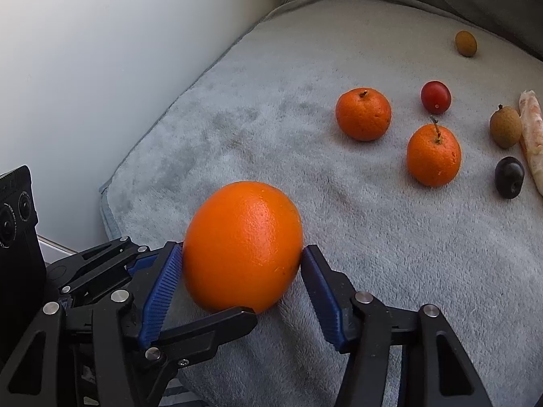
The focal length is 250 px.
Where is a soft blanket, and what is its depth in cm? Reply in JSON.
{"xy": [316, 53], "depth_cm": 22.5}
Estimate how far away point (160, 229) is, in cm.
20.9
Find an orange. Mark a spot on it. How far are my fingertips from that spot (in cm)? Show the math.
Where the fingertips would meet: pixel (241, 254), depth ≈ 12.9 cm
Orange: pixel (243, 246), depth ≈ 10.6 cm
Ahead = object depth - fingertip depth = 10.6 - 12.9 = -2.3 cm
Right of the fingertips ≈ 0.1 cm
Down from the fingertips ≈ -1.0 cm
Straight-line distance = √(ahead² + right² + down²) = √((-2.3)² + 0.1² + (-1.0)²) = 2.5 cm
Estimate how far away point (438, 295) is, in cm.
8.6
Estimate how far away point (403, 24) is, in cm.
18.6
